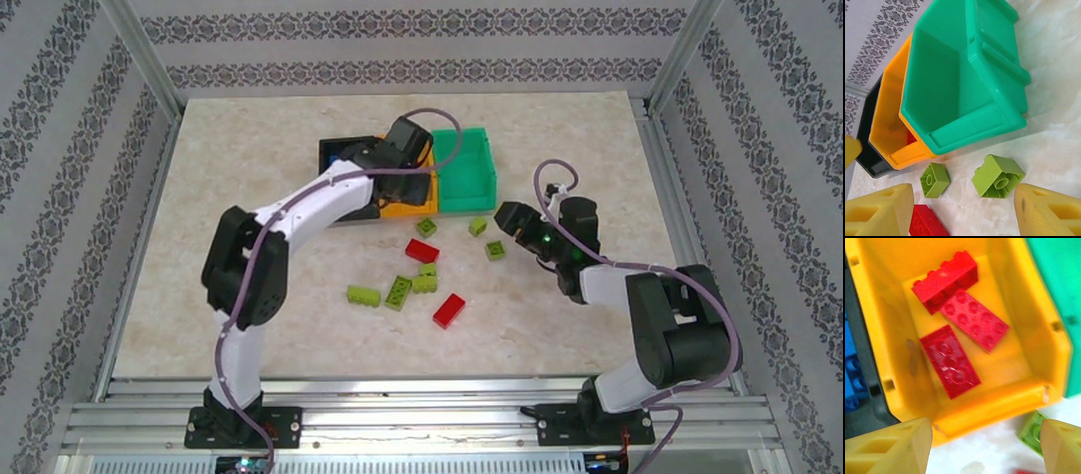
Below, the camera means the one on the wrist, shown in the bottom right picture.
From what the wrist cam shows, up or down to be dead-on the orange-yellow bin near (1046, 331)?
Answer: Up.
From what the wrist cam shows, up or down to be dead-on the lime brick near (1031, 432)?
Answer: Down.
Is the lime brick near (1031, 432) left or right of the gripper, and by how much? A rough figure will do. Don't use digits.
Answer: Four centimetres right.
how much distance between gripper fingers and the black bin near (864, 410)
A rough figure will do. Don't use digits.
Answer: Sixteen centimetres.
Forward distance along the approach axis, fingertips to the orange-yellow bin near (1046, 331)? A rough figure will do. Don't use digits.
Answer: Six centimetres.
